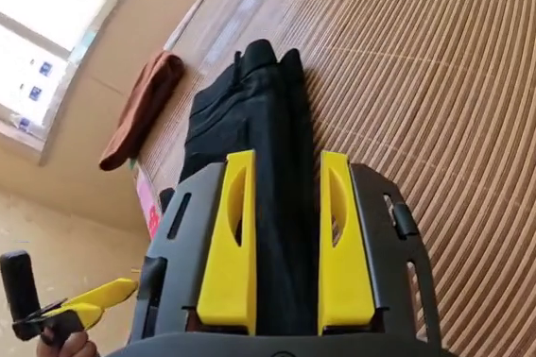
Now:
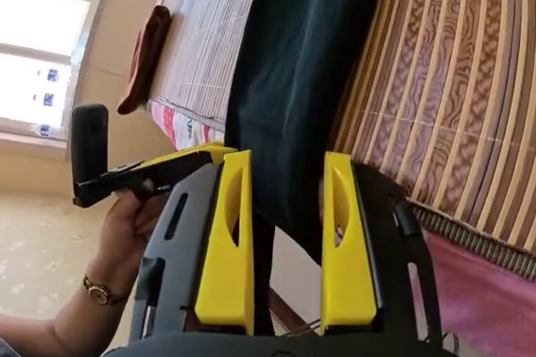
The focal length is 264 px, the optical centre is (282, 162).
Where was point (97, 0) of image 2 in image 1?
[114, 0]
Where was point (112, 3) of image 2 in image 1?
[128, 9]
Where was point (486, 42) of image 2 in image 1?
out of view
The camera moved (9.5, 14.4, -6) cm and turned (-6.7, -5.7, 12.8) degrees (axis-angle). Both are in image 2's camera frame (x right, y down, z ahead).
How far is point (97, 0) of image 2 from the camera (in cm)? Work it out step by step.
Same point in image 1: (114, 0)
Lens distortion: too large to triangulate
Estimated depth ≈ 97.4 cm
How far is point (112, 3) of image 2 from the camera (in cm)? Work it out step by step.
Same point in image 1: (128, 9)
Lens distortion: too large to triangulate
Estimated depth ≈ 100.3 cm
